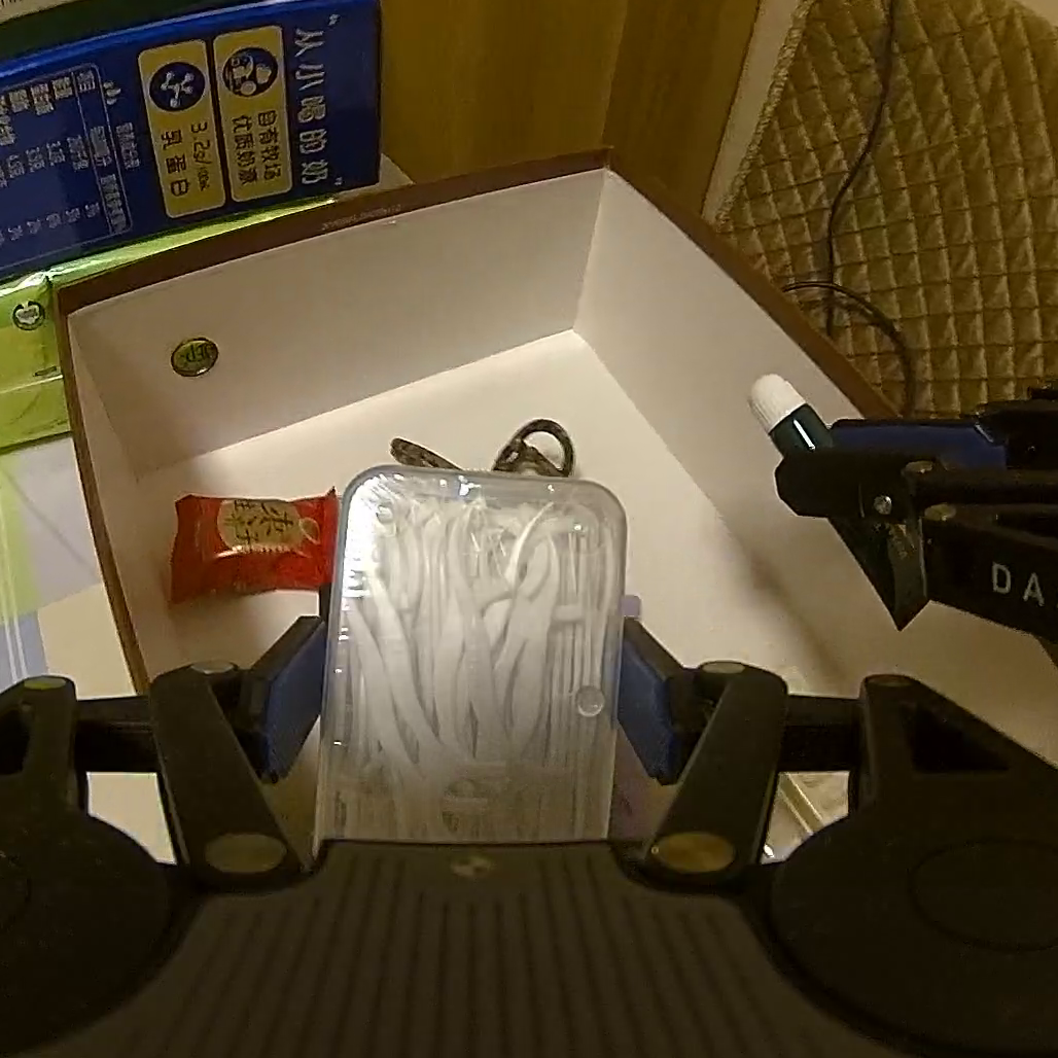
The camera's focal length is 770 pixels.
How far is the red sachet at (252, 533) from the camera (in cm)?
30.5
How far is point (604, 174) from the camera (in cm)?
33.0
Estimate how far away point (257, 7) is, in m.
0.240
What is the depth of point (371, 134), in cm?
30.0
